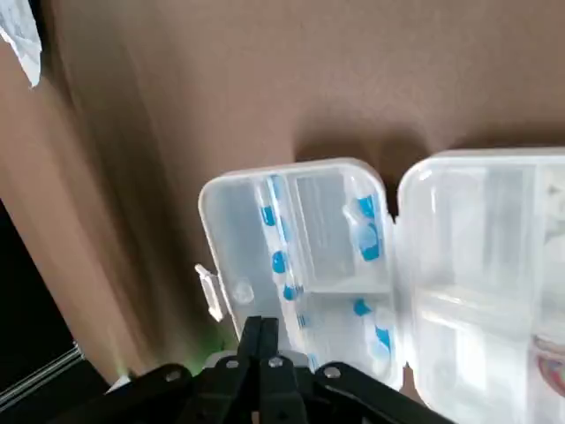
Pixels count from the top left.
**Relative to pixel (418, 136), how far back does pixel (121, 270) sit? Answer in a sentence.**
Depth difference is 0.307 metres.

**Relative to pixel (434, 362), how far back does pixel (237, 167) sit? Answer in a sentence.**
Depth difference is 0.063 metres.

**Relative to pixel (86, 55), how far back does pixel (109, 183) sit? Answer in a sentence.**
Depth difference is 0.074 metres.

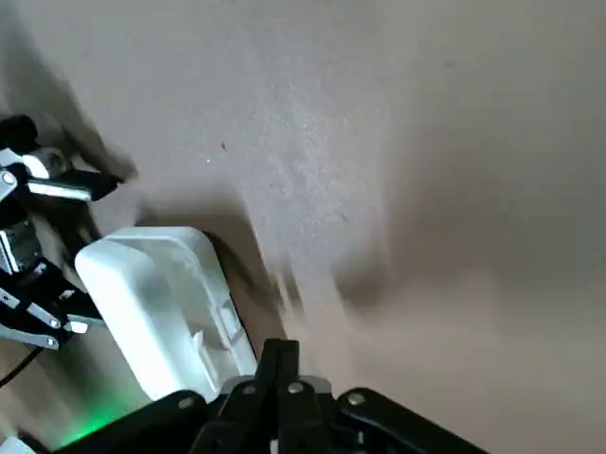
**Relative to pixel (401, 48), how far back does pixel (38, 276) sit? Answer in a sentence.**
Depth difference is 0.126 metres.

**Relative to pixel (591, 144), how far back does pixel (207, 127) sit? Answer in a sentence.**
Depth difference is 0.057 metres.

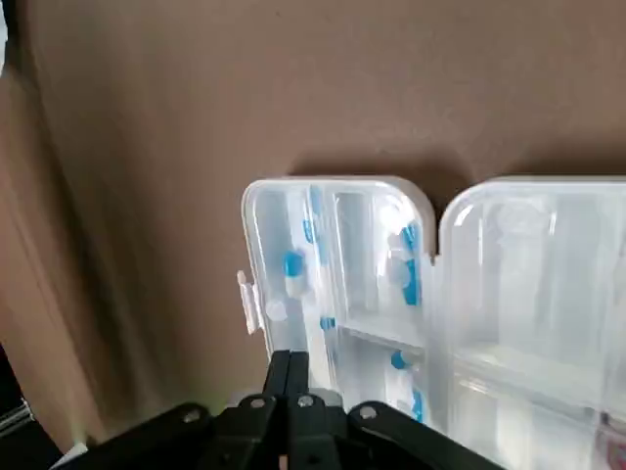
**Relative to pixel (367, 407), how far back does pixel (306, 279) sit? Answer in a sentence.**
Depth difference is 0.062 metres.

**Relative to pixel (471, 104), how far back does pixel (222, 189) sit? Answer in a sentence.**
Depth difference is 0.081 metres.

